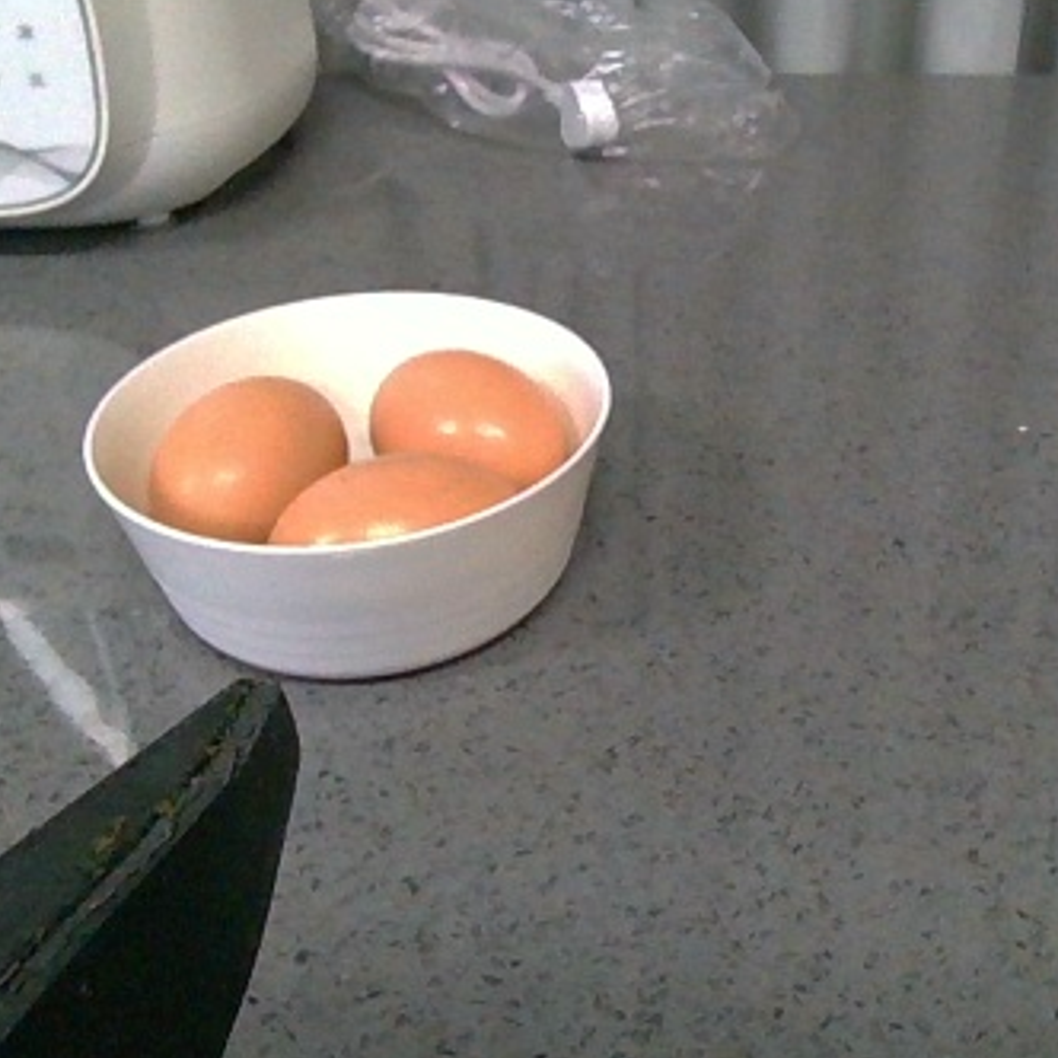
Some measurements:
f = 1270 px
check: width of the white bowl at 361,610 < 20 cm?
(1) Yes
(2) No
(1) Yes
